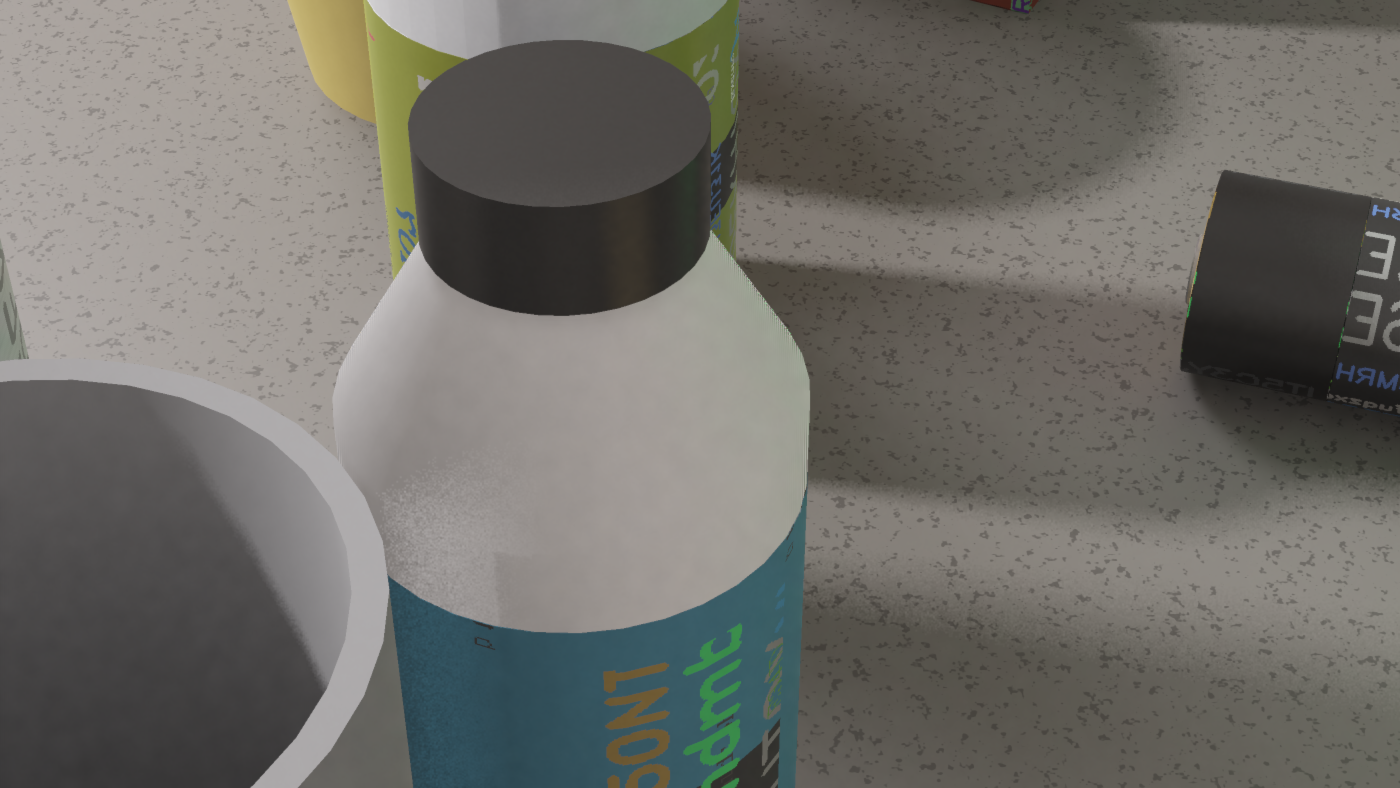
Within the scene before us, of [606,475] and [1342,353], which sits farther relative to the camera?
[1342,353]

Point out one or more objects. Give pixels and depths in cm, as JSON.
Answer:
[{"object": "battery", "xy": [1297, 293], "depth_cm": 35.1}]

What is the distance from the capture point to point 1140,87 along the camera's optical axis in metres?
0.443

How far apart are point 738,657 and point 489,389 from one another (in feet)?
0.145

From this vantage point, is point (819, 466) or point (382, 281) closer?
point (819, 466)

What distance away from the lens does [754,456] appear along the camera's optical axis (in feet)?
0.779

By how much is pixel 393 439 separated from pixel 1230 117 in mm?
245

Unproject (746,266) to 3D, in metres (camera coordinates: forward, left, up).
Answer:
(0.399, -0.008, 0.022)

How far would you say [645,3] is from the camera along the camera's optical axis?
31.4 centimetres

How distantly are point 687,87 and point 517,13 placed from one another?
0.084 metres

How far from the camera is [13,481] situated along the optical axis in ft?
0.695

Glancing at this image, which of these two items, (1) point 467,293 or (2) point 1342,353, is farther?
(2) point 1342,353

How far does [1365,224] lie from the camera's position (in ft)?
1.155

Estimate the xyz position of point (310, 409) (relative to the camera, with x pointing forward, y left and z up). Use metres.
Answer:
(0.369, 0.062, -0.002)

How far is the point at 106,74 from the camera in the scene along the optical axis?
44.6 cm

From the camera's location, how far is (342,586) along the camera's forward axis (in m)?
0.197

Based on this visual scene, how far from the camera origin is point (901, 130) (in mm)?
431
